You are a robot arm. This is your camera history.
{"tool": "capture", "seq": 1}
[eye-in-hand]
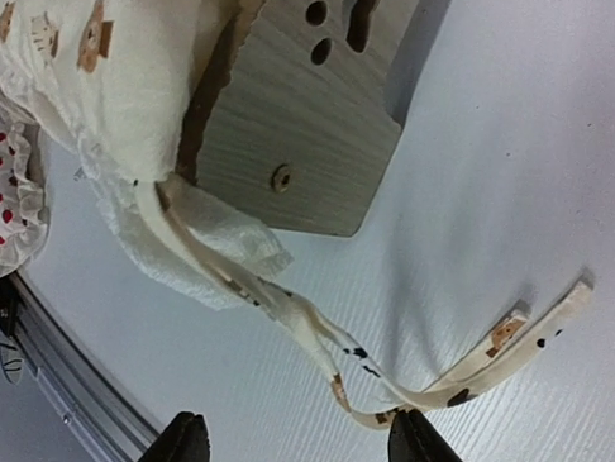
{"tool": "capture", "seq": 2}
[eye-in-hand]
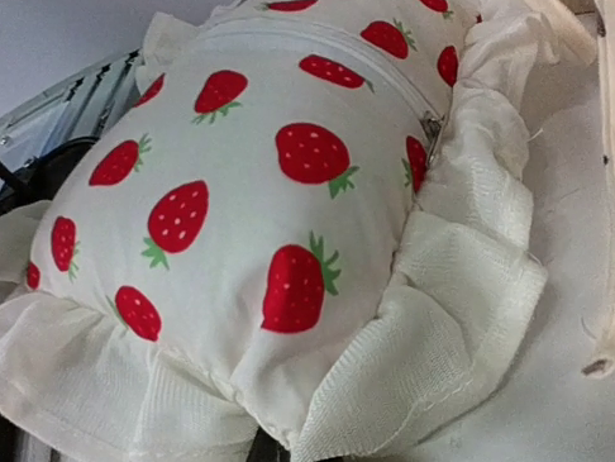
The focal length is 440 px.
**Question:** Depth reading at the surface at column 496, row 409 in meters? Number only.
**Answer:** 0.097

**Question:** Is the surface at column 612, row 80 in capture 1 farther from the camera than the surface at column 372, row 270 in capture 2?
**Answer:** yes

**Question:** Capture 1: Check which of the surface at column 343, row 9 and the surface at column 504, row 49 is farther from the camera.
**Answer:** surface at column 504, row 49

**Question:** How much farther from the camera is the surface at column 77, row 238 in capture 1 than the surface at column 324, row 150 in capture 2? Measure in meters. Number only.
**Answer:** 0.338

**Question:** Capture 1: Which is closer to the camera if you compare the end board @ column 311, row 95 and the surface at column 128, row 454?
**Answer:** end board @ column 311, row 95

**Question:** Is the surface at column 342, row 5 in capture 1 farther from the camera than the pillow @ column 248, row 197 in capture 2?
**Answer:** yes

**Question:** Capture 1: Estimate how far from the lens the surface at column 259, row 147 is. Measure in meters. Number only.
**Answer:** 0.165

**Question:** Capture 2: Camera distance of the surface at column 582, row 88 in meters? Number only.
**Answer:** 0.161

